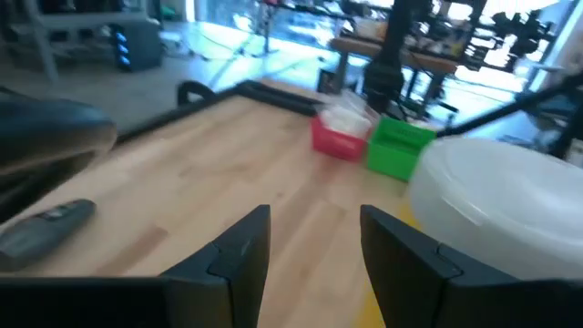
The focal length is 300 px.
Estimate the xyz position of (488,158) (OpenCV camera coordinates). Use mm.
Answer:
(113, -5, 170)

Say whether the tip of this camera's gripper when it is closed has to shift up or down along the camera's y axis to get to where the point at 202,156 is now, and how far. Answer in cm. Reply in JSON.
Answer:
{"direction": "up", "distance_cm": 3.8}

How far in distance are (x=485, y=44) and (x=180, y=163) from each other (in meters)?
2.043

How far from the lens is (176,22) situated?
5.133 metres

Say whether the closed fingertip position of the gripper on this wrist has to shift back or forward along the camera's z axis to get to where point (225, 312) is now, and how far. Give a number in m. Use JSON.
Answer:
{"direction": "back", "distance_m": 0.056}

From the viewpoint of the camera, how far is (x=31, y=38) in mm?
2992

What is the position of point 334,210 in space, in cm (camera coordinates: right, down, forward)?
(6.3, 6.5, 44.9)

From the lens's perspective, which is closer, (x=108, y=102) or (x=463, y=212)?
(x=463, y=212)

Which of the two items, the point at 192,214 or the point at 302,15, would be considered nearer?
the point at 192,214

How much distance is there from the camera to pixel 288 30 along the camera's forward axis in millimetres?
4777

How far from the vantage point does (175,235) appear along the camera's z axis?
366 millimetres

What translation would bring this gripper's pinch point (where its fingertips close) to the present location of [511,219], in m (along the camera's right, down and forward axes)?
(0.081, 0.003, 0.013)

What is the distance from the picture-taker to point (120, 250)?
337mm

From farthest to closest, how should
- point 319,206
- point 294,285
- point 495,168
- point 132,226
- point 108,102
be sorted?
point 108,102
point 319,206
point 132,226
point 294,285
point 495,168

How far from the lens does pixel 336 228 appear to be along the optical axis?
41.6 centimetres

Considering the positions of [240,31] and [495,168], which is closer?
[495,168]

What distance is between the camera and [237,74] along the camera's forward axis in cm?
378.3

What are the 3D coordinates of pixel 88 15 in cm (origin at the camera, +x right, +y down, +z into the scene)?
(-208.0, -153.5, 296.6)

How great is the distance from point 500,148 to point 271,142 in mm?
455

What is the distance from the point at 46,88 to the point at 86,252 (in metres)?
3.322

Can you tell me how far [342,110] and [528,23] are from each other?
5.920 feet

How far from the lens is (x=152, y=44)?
3.460 meters

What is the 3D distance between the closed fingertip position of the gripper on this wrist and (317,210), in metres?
0.338

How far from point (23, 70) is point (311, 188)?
12.951ft

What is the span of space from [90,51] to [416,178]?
4.366m

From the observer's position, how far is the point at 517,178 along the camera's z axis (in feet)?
0.505

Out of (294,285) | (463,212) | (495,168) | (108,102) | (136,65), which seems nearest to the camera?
(463,212)
